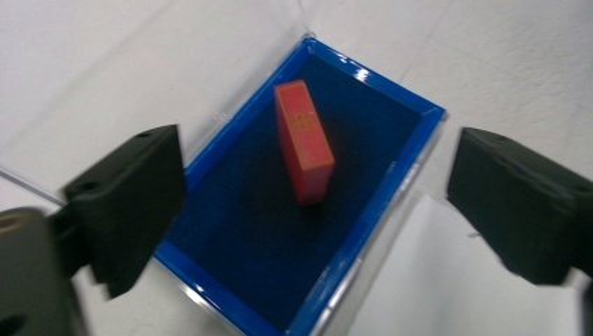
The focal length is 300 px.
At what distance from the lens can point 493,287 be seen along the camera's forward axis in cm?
13.1

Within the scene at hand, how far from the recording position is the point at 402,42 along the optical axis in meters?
0.185

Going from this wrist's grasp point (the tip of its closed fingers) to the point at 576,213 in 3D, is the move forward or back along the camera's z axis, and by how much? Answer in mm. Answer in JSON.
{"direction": "back", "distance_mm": 49}

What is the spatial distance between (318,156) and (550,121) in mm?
147

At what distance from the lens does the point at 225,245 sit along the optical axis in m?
0.124

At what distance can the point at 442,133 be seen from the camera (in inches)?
6.32

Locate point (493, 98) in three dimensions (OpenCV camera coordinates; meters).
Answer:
(0.111, -0.039, 0.170)

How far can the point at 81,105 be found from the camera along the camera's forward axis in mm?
166

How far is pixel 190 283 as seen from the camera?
0.388ft

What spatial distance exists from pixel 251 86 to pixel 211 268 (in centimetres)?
10.0

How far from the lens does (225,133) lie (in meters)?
0.140

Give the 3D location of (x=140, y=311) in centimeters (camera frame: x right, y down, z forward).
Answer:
(-6.6, 6.1, 12.8)

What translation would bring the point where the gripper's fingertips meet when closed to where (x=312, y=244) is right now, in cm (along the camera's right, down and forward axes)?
(0.2, 3.6, 1.6)

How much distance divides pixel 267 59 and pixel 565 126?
0.554ft

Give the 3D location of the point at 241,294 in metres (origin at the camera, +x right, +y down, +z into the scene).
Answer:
(-0.021, 0.049, 0.117)

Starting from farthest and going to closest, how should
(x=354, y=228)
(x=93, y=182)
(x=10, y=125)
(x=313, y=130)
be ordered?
(x=10, y=125)
(x=354, y=228)
(x=313, y=130)
(x=93, y=182)

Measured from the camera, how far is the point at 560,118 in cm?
16.5

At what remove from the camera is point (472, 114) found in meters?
0.166

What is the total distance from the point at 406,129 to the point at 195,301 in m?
0.123

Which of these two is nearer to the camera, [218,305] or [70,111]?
[218,305]

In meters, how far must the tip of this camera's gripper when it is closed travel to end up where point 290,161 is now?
0.019

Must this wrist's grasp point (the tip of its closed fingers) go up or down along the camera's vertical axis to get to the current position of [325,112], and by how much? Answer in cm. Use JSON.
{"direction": "up", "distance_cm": 2.3}

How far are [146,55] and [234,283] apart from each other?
0.469ft

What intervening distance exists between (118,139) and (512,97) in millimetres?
217

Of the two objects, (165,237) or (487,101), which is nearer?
(165,237)

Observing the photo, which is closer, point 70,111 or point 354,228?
point 354,228

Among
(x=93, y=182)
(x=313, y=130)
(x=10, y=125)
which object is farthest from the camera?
(x=10, y=125)
